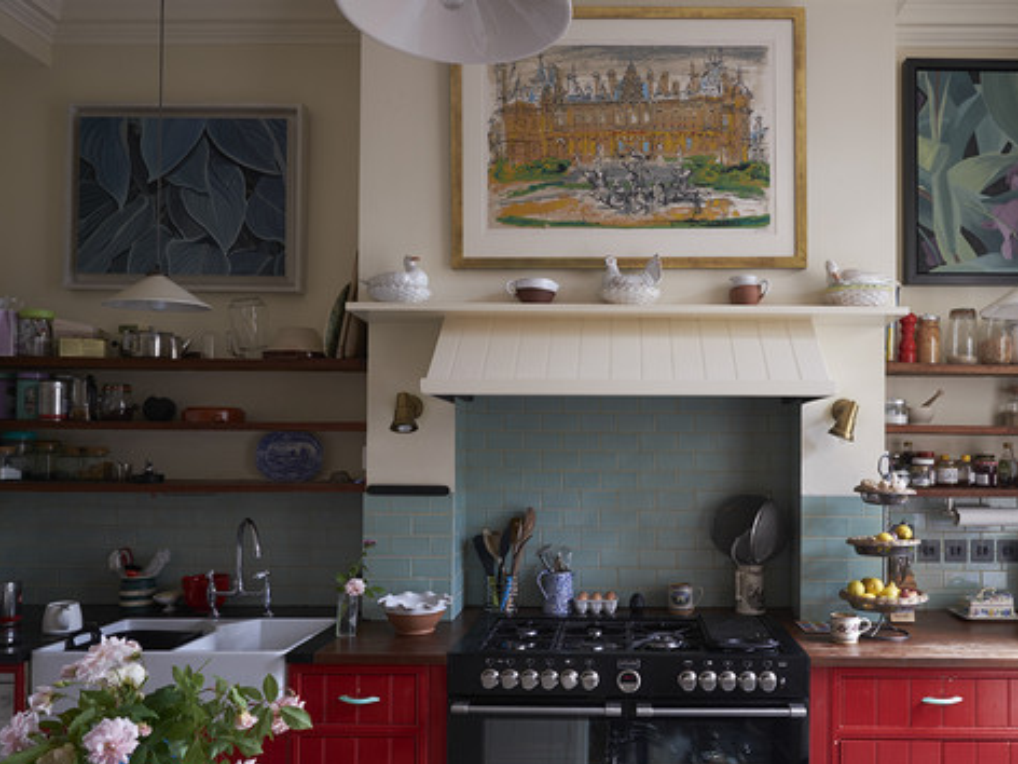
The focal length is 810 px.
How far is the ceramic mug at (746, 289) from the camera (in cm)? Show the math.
Edges: (728, 289), (769, 289)
Physical size ≈ 16.7 cm
Size in the image = 769 − 728 = 41 px
Depth = focal length × physical size ÷ size in the image = 810 × 16.7 ÷ 41 = 329.9 cm
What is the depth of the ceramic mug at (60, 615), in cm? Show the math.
Edges: (42, 618), (83, 618)
Physical size ≈ 16.5 cm
Size in the image = 83 − 42 = 41 px
Depth = focal length × physical size ÷ size in the image = 810 × 16.5 ÷ 41 = 326.0 cm
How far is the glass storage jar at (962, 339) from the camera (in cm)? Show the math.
Edges: (963, 307), (962, 364)
Physical size ≈ 26.7 cm
Size in the image = √((963 − 962)² + (364 − 307)²) = 57 px
Depth = focal length × physical size ÷ size in the image = 810 × 26.7 ÷ 57 = 379.4 cm
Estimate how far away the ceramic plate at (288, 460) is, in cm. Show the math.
Edges: (254, 457), (323, 457)
Physical size ≈ 32.8 cm
Size in the image = 323 − 254 = 69 px
Depth = focal length × physical size ÷ size in the image = 810 × 32.8 ÷ 69 = 385.0 cm
